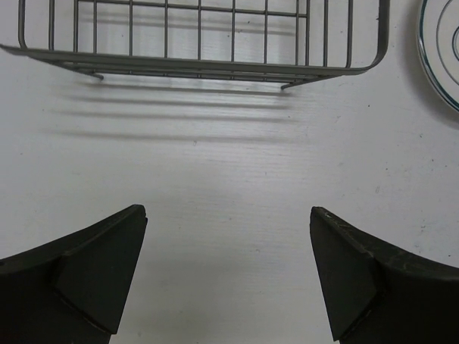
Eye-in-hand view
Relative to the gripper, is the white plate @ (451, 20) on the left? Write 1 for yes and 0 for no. 0
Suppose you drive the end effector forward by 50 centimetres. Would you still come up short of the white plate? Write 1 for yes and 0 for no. 0
